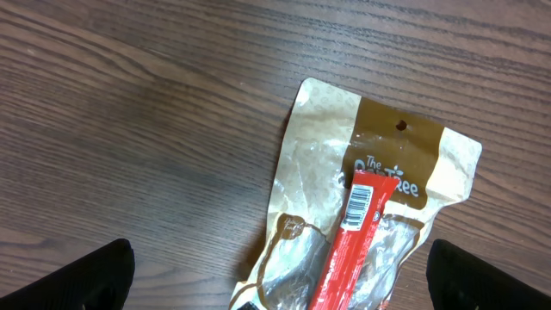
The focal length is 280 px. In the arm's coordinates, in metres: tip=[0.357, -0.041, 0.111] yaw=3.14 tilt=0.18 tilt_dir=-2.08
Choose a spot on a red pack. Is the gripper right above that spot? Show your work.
Red pack: at (374, 186)
Where the gripper would land: (261, 153)
Gap right in the image: about 0.073 m
Gap up in the image: about -0.013 m
Image right, in the arm's axes = (cos(yaw), sin(yaw)) = (cos(3.14), sin(3.14)) = (-1.000, 0.002)
Image up, in the arm's axes = (-sin(yaw), cos(yaw)) = (-0.002, -1.000)
Move = gap right * image right + gap up * image up = 0.073 * (-1.000, 0.002) + (-0.013) * (-0.002, -1.000) = (-0.073, 0.013) m
Target = tip + move = (0.357, -0.041) + (-0.073, 0.013) = (0.284, -0.028) m
Length of the move = sqrt((-0.073)^2 + 0.013^2) = 0.074 m
Lined up (within 0.02 m)? 0.074 >= 0.02, so no
